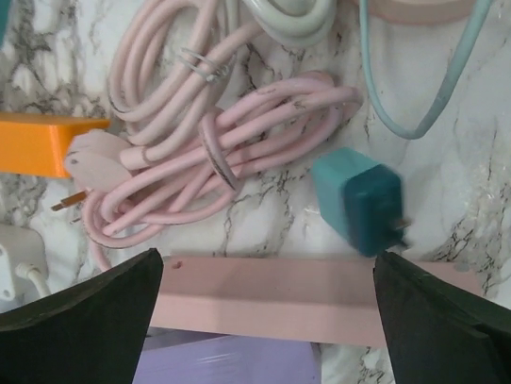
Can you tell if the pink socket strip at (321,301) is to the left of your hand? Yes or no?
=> no
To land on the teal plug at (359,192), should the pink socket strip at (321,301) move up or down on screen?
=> up
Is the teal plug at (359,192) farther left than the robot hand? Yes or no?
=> no
